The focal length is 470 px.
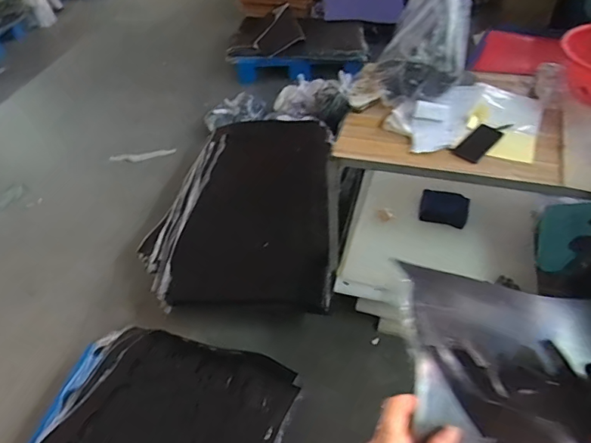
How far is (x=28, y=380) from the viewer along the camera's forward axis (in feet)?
6.081

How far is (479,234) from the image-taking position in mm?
1658

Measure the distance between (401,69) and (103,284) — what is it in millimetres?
1428

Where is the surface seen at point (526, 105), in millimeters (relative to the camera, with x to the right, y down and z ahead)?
(691, -347, 1410)

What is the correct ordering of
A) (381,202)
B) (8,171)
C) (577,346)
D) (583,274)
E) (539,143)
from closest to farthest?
(577,346), (583,274), (539,143), (381,202), (8,171)

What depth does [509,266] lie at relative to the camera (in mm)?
1685

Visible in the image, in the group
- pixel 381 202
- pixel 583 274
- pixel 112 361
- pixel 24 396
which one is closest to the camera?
pixel 583 274

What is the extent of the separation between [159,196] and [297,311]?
3.761 feet

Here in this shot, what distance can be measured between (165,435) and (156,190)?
1362 millimetres

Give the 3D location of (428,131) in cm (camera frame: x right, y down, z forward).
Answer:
(36.7, -24.7, 129.7)

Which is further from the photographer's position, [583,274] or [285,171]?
[285,171]

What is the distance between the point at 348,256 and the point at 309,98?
1086mm

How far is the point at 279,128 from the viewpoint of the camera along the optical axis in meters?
2.118

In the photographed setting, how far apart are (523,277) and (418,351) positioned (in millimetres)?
1436

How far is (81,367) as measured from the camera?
145.3 cm

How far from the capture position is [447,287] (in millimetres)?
527

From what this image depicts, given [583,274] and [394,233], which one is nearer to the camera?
[583,274]

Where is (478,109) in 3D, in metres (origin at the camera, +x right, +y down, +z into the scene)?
(0.527, -0.324, 1.361)

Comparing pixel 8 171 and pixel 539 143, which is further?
pixel 8 171

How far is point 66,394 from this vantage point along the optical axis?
54.21 inches

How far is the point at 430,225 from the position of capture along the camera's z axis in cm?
168.1

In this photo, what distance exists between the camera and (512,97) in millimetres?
1446

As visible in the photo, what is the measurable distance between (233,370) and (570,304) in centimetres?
101.2
